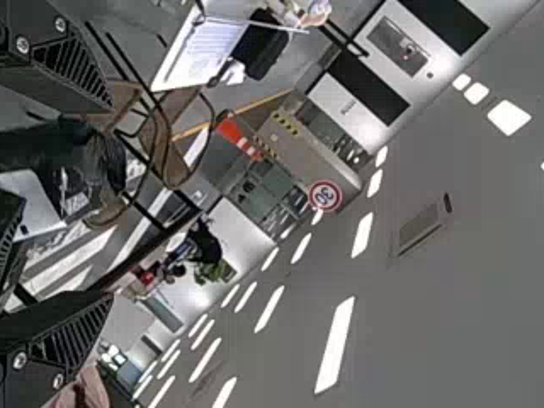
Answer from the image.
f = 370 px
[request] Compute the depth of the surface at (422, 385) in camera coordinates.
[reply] 2.40 m
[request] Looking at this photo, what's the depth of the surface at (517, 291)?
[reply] 2.35 m
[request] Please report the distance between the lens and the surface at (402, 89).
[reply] 8.43 m
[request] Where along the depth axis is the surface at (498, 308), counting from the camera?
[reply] 2.36 m
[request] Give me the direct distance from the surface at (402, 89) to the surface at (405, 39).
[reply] 1.02 m
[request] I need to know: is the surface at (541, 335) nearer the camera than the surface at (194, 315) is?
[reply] yes
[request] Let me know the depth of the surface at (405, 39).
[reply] 8.08 m
